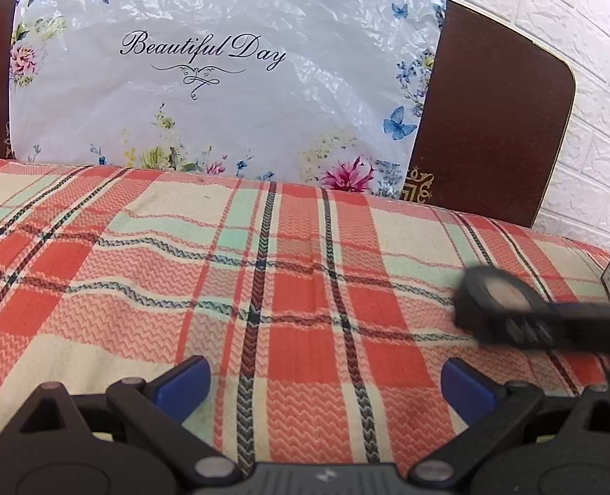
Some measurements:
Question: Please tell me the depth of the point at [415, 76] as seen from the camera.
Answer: About 0.35 m

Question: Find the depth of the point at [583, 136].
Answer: About 0.41 m

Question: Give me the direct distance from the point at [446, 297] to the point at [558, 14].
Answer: About 0.42 m

